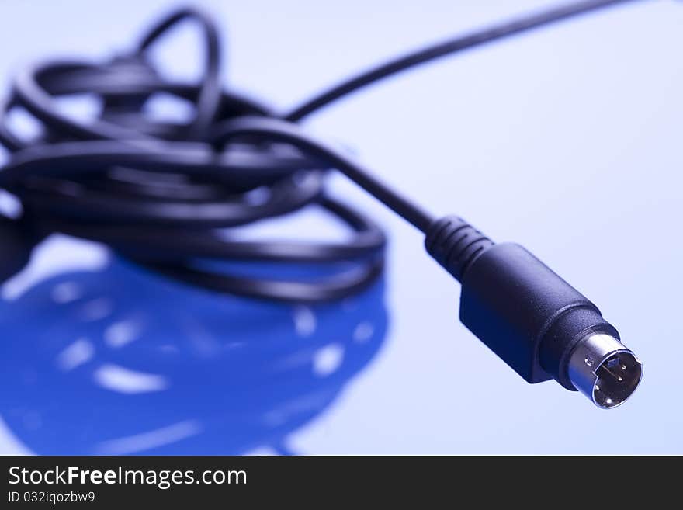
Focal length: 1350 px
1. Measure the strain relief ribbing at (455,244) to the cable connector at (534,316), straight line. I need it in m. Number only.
0.03
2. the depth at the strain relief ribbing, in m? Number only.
0.22
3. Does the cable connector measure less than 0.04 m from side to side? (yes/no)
Yes.
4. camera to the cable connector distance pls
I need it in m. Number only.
0.20
